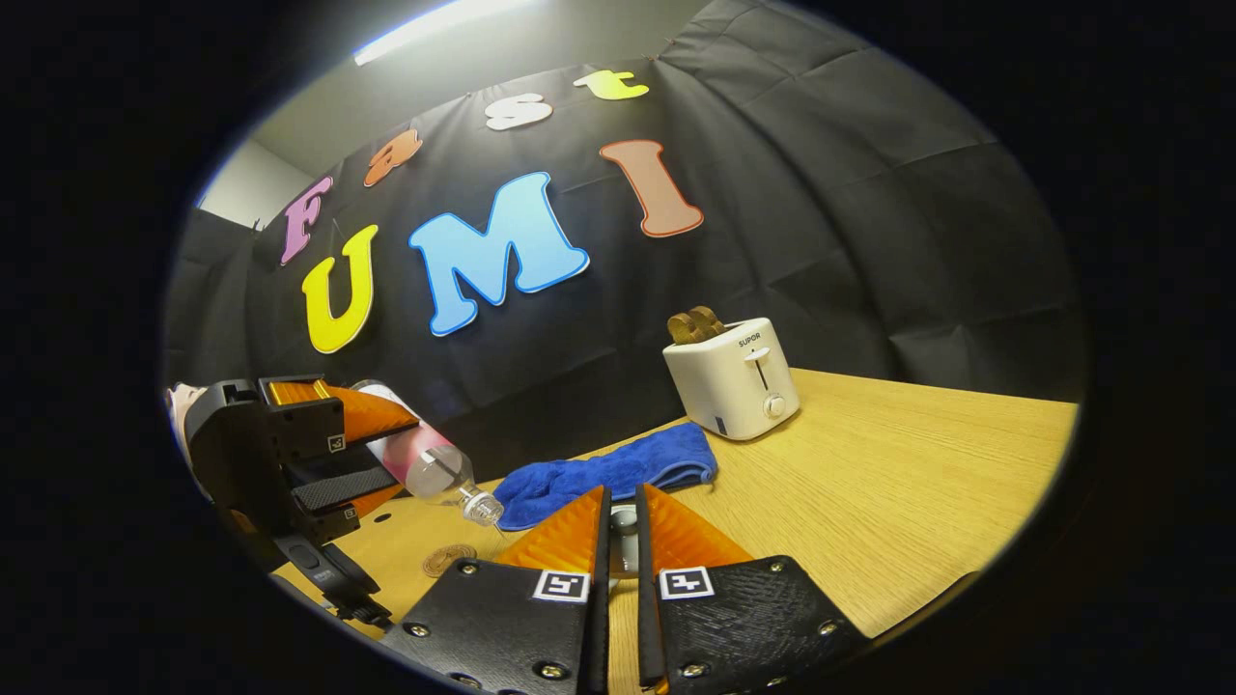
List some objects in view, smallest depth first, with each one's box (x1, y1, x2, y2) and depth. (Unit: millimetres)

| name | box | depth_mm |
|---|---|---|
| blue towel | [493, 423, 717, 531] | 339 |
| white toaster | [662, 318, 800, 440] | 362 |
| blue letter M | [408, 172, 589, 336] | 601 |
| orange letter | [600, 140, 704, 237] | 639 |

